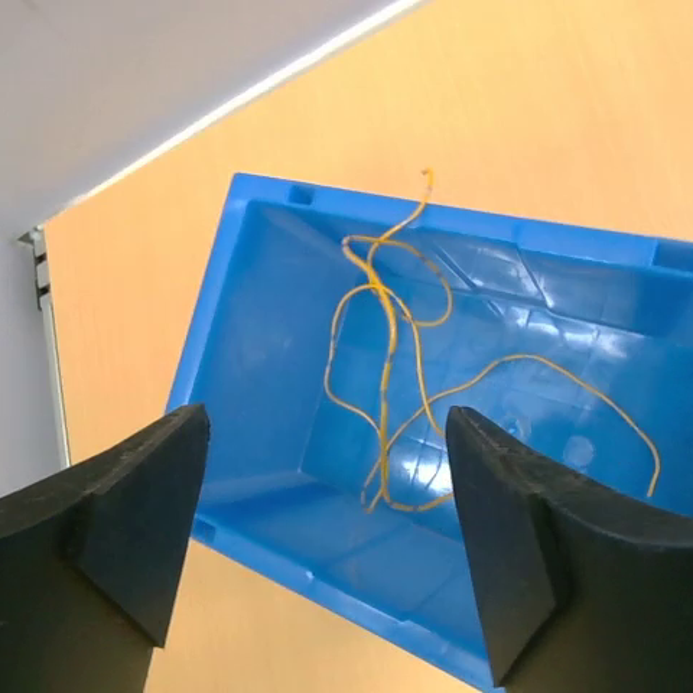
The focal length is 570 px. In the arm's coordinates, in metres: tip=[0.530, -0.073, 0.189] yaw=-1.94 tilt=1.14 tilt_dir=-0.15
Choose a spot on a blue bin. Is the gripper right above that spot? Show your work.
Blue bin: pixel (687, 332)
Where the gripper would land: (470, 442)
Gap right in the picture: about 0.102 m
Gap up in the picture: about 0.042 m
Picture right, in the arm's axes = (cos(yaw), sin(yaw)) = (cos(-1.94), sin(-1.94)) = (-0.361, -0.933)
Picture up, in the arm's axes = (-sin(yaw), cos(yaw)) = (0.933, -0.361)
Move = gap right * picture right + gap up * picture up = 0.102 * (-0.361, -0.933) + 0.042 * (0.933, -0.361) = (0.002, -0.110) m
New position = tip + move = (0.530, -0.073) + (0.002, -0.110) = (0.532, -0.183) m
Distance to move = sqrt(0.002^2 + (-0.110)^2) = 0.110 m
Lined up (within 0.02 m)? 0.110 >= 0.02, so no
